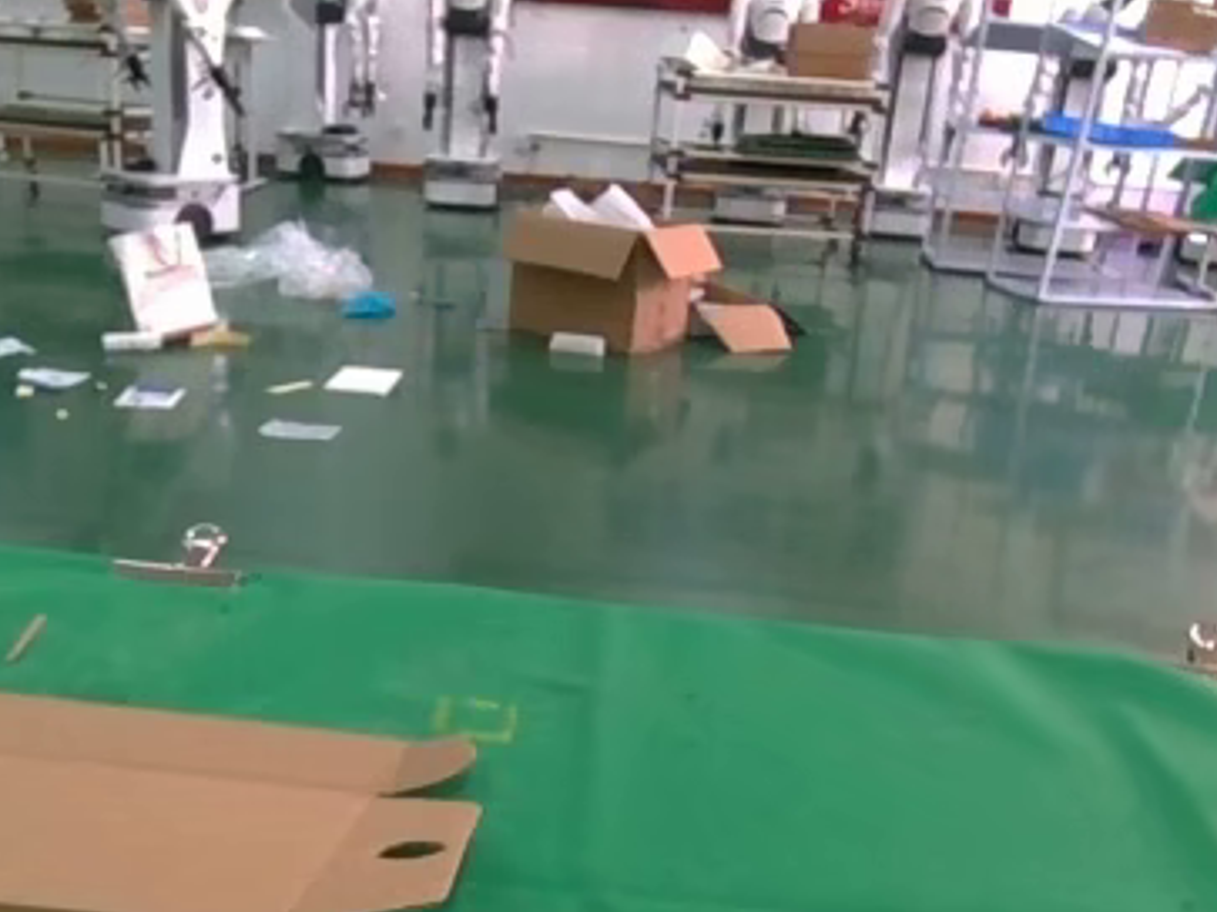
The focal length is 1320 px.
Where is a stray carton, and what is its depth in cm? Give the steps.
Pixel: (608, 283)
Edges: (515, 276), (692, 292)
Size in pixels = √((692 - 515)² + (292 - 276)²) = 178 px
Actual size ≈ 56.8 cm
Depth = focal length · actual size / size in pixels = 1320 · 56.8 / 178 = 421.2 cm
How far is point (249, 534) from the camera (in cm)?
276.9
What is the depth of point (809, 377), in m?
4.070
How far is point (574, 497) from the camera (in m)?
3.091
